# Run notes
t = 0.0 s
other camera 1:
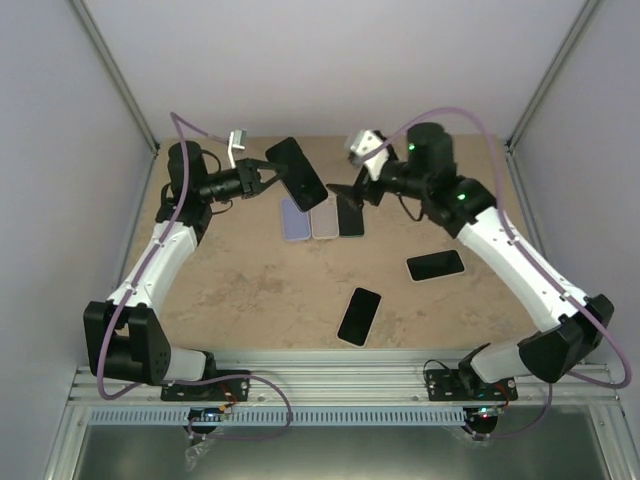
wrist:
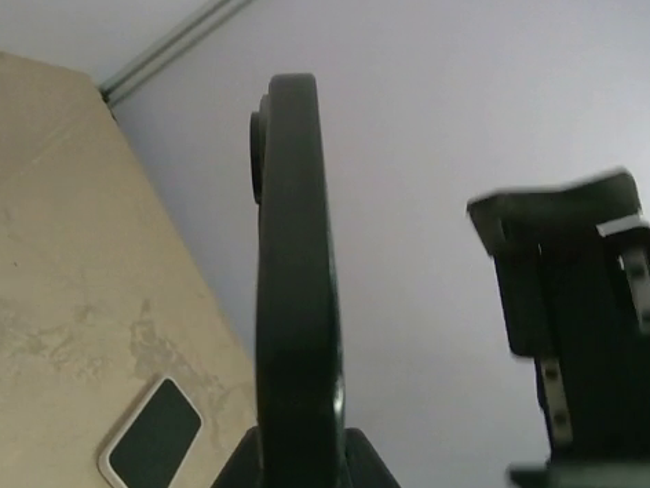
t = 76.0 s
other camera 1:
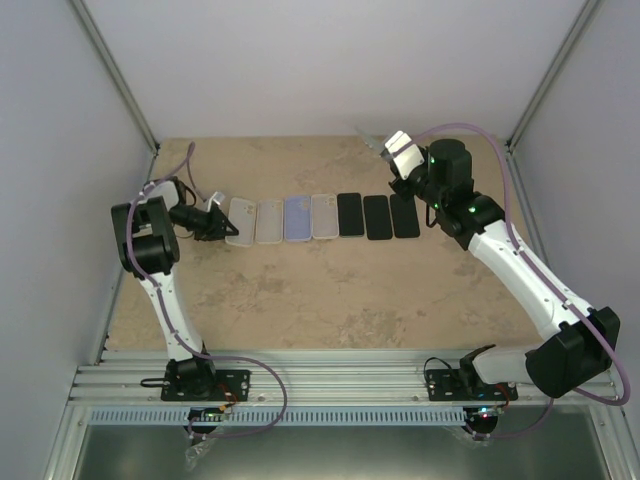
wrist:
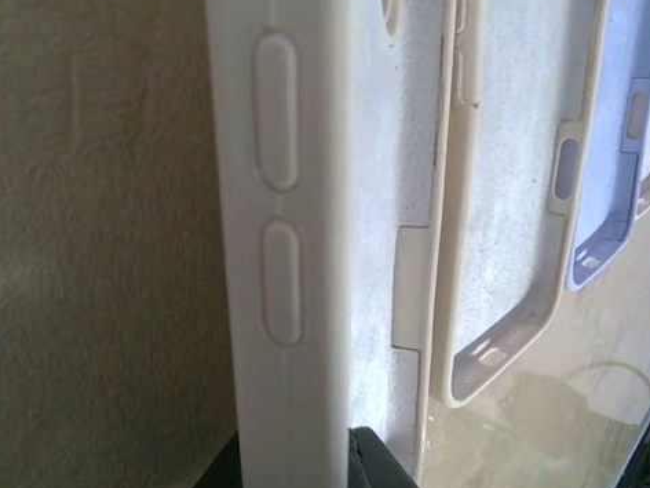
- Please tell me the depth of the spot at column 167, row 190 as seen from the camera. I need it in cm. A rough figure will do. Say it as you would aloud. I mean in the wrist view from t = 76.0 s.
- Eight centimetres
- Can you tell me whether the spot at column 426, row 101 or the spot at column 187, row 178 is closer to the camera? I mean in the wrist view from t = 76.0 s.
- The spot at column 187, row 178
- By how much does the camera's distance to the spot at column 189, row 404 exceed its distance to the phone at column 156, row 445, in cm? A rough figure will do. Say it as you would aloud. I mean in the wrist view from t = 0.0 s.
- Eight centimetres
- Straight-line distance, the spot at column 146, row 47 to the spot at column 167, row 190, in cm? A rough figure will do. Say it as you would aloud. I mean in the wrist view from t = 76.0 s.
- Two centimetres
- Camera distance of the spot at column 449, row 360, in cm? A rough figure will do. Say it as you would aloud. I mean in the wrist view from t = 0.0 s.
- Eighty-two centimetres
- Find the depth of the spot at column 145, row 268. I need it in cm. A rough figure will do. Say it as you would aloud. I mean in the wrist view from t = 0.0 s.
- Sixty-seven centimetres
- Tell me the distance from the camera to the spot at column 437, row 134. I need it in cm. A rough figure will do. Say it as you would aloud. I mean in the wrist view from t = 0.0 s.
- Seventy-eight centimetres
